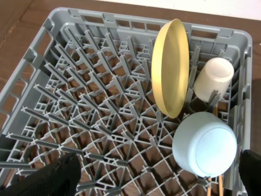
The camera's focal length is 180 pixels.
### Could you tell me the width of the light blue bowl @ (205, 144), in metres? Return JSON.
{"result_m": 0.108}

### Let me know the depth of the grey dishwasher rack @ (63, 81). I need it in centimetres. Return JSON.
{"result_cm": 46.1}

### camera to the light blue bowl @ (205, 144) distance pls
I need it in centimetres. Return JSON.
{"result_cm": 28.7}

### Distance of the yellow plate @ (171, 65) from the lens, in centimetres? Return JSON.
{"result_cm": 37.9}

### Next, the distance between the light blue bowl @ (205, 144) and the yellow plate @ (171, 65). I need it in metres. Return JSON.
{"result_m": 0.179}

